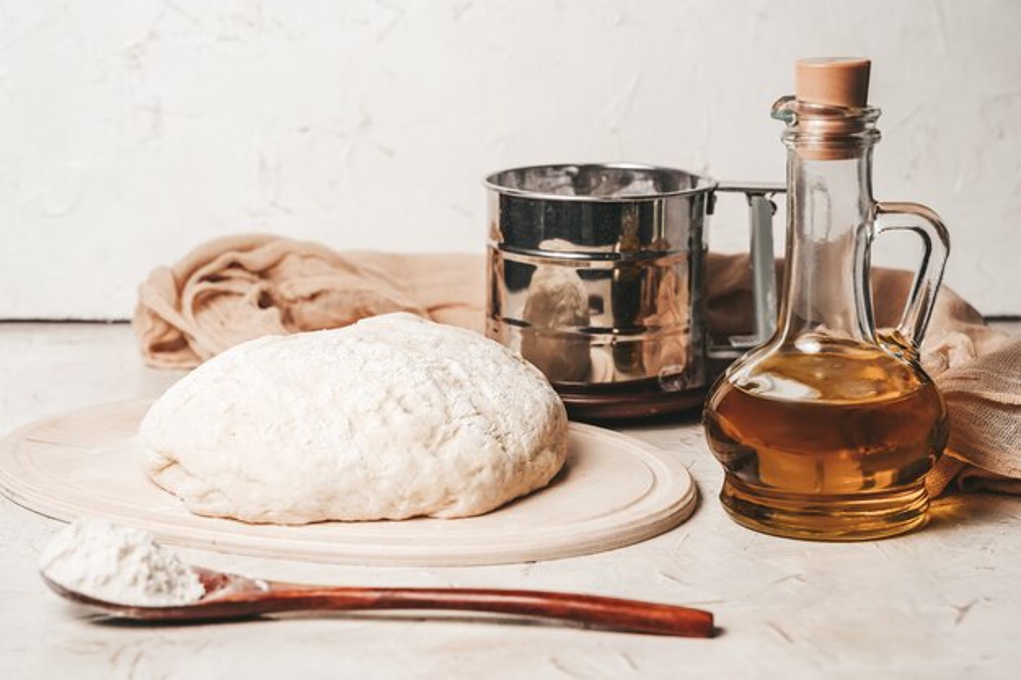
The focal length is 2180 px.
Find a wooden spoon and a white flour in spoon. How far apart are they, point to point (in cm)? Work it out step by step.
Wooden spoon: pixel (385, 597), depth ≈ 79.1 cm
White flour in spoon: pixel (118, 566), depth ≈ 79.0 cm
Offset across the image ≈ 9.7 cm
Depth offset = 79.1 − 79.0 = 0.1 cm
Straight-line distance = √(offset across the image² + depth offset²) = √(9.7² + 0.1²) = 9.7 cm
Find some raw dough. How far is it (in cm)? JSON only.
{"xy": [358, 428], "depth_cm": 88.0}
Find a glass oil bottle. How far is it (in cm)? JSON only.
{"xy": [826, 349], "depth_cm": 87.9}
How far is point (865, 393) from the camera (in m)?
0.859
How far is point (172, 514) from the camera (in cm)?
88.0
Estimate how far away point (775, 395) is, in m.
0.864
